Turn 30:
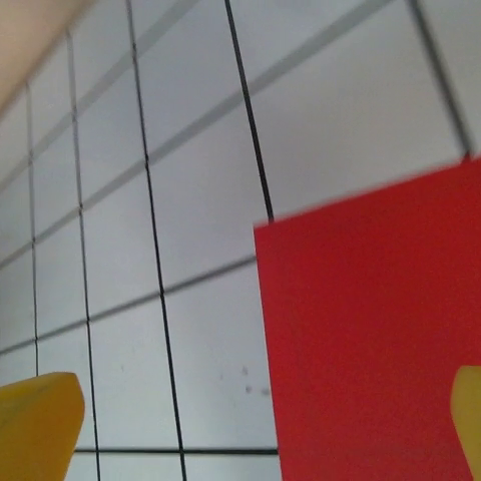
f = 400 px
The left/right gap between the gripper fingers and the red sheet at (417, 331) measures 6.4 centimetres right.
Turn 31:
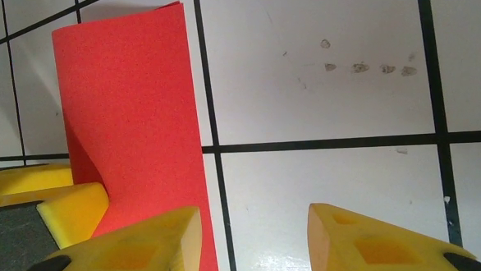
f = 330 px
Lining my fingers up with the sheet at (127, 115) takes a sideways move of 7.3 centimetres left.
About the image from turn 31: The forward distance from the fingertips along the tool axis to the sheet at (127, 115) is 10.2 centimetres.
